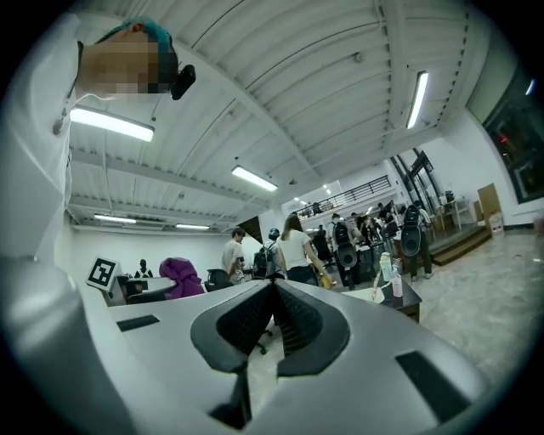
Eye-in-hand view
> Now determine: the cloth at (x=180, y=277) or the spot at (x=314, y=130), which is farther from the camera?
the spot at (x=314, y=130)
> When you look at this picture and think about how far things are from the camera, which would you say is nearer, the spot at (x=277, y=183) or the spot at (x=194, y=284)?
the spot at (x=194, y=284)
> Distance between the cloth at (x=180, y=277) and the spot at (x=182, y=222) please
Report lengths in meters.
4.41 m
